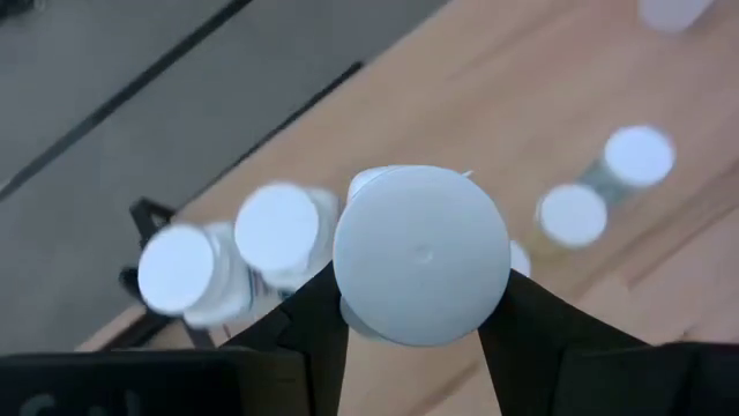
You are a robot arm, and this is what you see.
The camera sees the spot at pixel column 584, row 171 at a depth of 21.0 cm.
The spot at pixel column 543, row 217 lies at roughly 15.8 cm from the camera.
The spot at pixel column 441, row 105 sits 24.3 cm from the camera.
